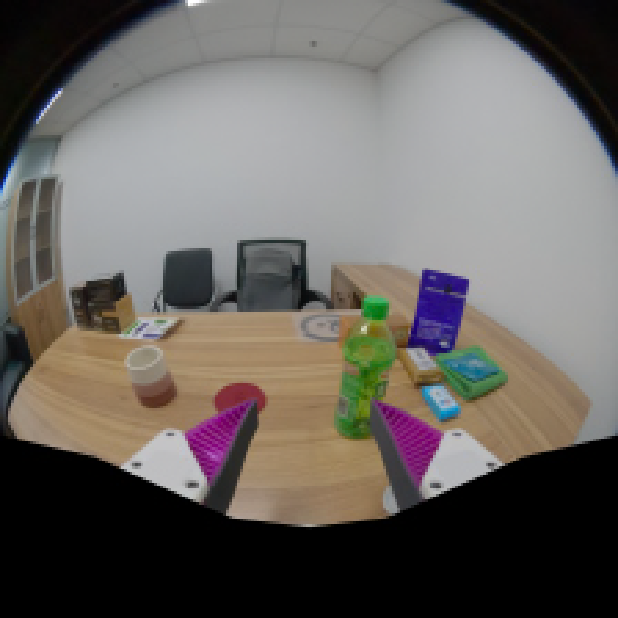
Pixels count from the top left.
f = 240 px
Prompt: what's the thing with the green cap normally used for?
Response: holding a drink

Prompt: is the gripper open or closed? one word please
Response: open

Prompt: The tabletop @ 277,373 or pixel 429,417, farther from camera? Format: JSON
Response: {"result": "tabletop @ 277,373"}

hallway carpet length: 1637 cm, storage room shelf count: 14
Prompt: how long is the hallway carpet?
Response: 1637 cm

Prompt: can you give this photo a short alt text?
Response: robot gripper over a cluttered office desk

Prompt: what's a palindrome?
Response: it's a word or phrase that reads the same forwards and backwards, like level.

